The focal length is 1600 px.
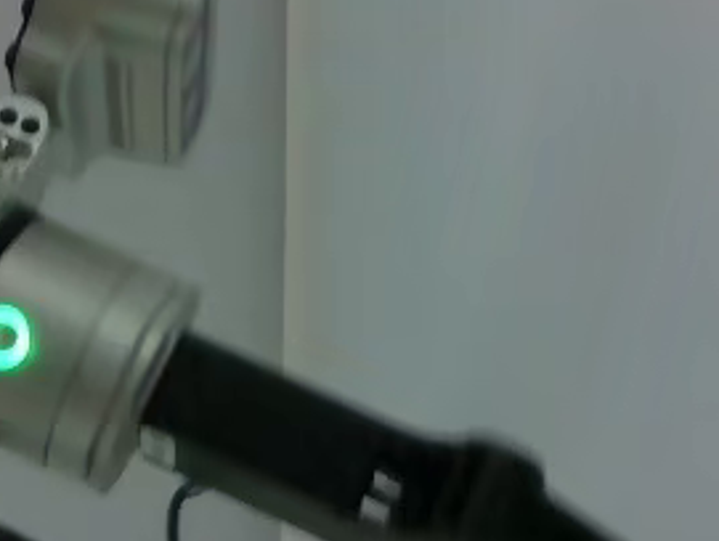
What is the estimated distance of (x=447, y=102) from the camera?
2.673 ft

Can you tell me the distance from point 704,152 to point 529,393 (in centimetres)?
15.1

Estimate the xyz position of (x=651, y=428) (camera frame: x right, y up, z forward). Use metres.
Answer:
(0.124, -0.068, 0.698)

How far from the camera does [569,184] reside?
2.426 ft

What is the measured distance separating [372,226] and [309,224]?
6.2 centimetres

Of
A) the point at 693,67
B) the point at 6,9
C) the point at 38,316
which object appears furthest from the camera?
the point at 6,9

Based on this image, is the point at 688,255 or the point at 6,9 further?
the point at 6,9

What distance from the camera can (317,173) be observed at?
0.913m

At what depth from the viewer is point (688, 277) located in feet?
2.230

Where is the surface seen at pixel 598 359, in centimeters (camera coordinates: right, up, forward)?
(10.6, -4.0, 72.5)

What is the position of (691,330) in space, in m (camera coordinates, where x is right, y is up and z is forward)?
(0.136, -0.025, 0.678)

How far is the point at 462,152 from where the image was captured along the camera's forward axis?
805 millimetres

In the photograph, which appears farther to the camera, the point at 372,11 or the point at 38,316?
the point at 372,11

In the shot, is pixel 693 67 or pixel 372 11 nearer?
pixel 693 67

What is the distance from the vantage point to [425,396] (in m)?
0.831

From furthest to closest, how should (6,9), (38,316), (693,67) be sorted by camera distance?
(6,9)
(693,67)
(38,316)

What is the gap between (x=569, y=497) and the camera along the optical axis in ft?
2.430

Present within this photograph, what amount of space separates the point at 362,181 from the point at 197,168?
9.6cm

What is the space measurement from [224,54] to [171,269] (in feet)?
0.406

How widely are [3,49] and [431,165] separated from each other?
0.751 ft

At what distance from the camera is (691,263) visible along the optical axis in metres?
0.678

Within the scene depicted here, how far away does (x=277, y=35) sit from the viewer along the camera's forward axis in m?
0.927

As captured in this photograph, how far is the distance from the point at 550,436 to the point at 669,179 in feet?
0.447
